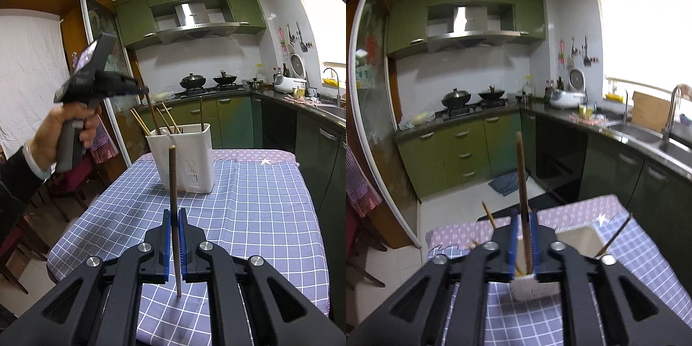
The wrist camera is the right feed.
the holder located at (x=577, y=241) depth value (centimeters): 24
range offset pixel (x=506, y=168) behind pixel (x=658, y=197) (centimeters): 134
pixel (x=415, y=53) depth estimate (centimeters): 119
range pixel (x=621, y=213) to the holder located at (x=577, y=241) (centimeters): 30
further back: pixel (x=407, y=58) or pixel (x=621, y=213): pixel (x=407, y=58)
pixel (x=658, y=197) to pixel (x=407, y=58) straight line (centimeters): 253
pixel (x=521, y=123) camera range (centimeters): 170
